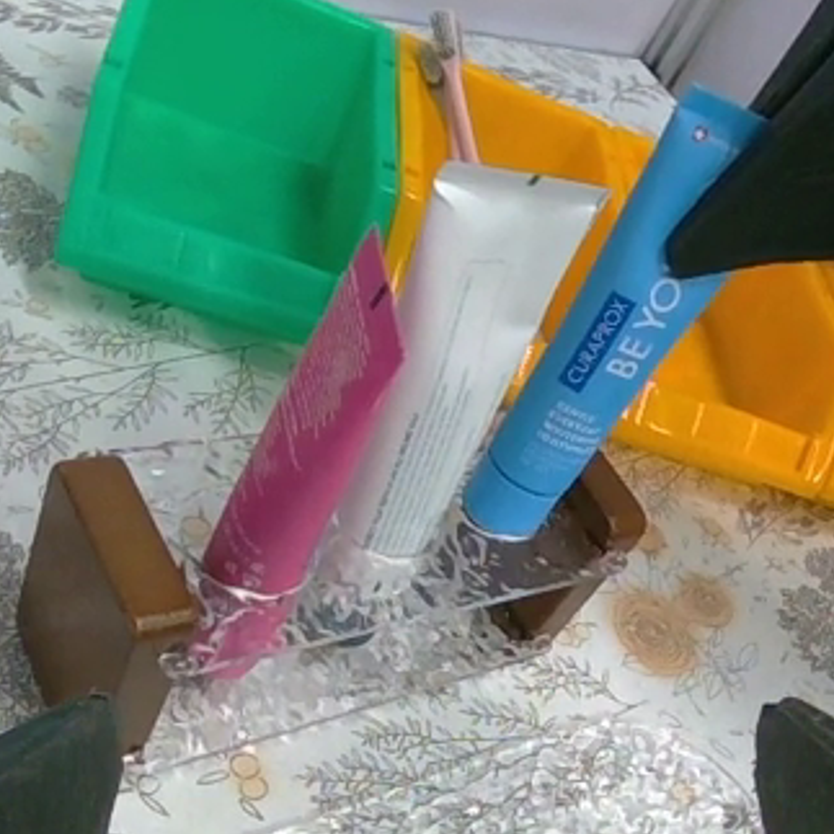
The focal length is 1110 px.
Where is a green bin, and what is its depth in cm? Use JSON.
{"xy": [236, 182], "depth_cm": 53.6}
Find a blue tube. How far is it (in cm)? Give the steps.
Position in the image: (639, 305)
Edge pixels: (509, 537), (746, 111)
Size in pixels = sqrt((746 - 509)^2 + (537 - 111)^2) = 487 px
Physical size ≈ 14.4 cm
Distance = focal length * physical size / size in pixels = 1110 * 14.4 / 487 = 32.8 cm
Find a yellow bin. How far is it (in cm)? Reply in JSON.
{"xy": [783, 305], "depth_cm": 58.7}
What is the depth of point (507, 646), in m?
0.43
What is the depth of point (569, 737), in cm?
41.5
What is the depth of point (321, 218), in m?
0.54
